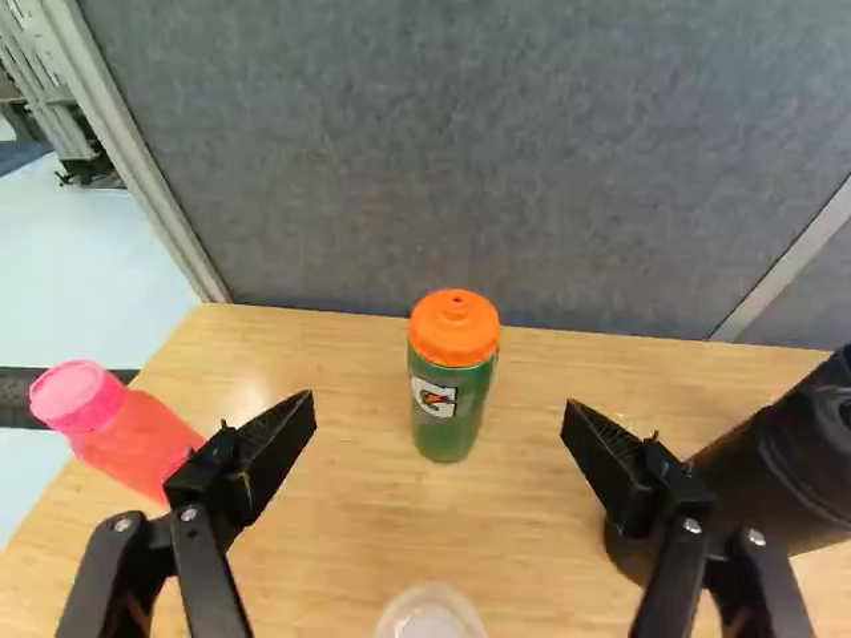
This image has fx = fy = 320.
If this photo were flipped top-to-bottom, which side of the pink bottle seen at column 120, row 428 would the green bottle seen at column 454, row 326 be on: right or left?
right
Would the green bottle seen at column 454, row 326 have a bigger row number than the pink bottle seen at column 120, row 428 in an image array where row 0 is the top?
no
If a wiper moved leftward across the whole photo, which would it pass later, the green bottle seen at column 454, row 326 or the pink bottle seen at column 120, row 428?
the pink bottle
